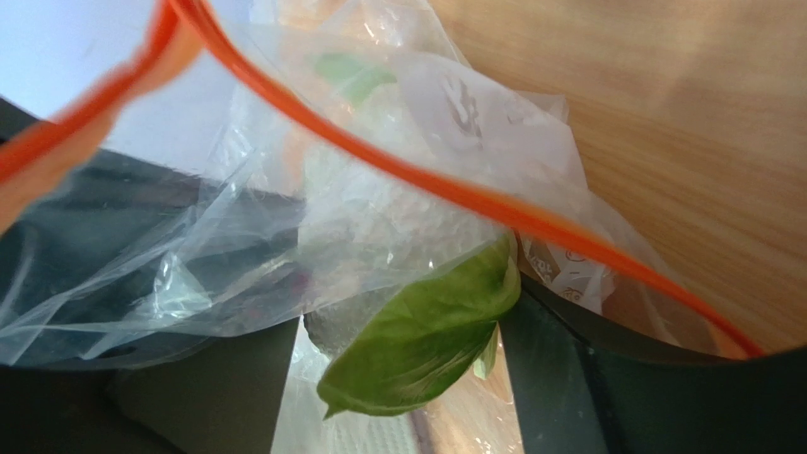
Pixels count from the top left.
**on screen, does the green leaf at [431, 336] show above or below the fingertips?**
below

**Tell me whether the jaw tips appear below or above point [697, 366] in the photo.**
above

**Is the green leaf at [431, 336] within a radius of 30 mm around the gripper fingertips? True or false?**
false

